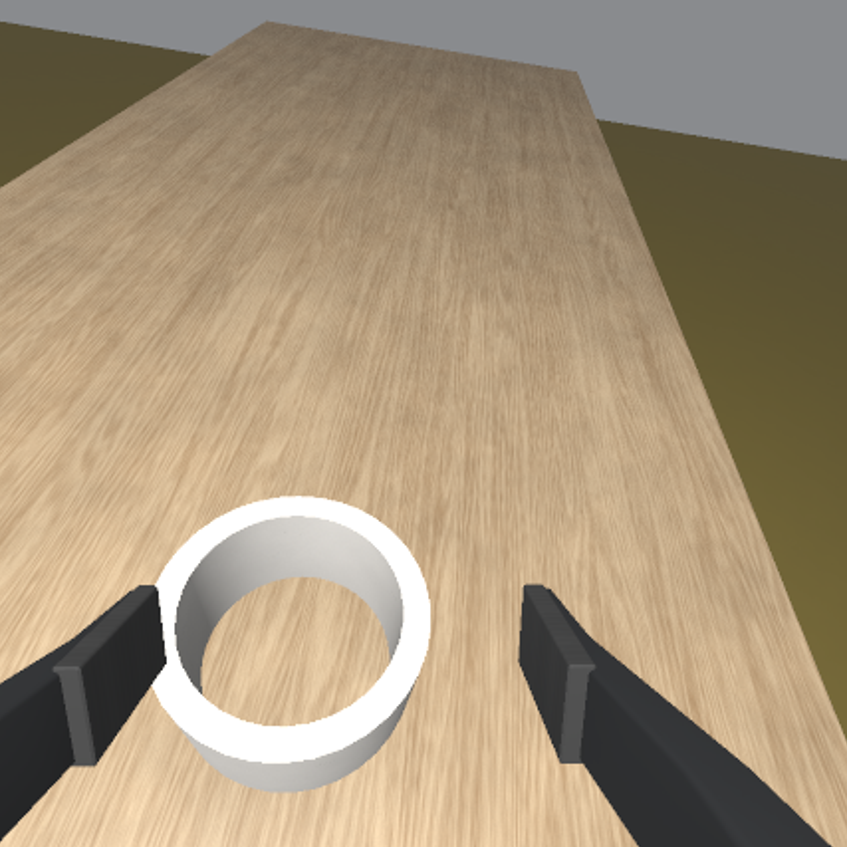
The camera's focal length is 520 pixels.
finger-to-roll of tape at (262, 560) gap: 0.079 metres
the point at (542, 463) gripper-relative location: 0.103 metres right, 0.012 metres up, 0.157 metres forward
gripper lateral delta to the point at (82, 433): 0.151 metres left
Vertical gripper aim correction toward the point at (82, 433) (wrist cam): Up
distance camera to the point at (14, 544): 0.233 metres
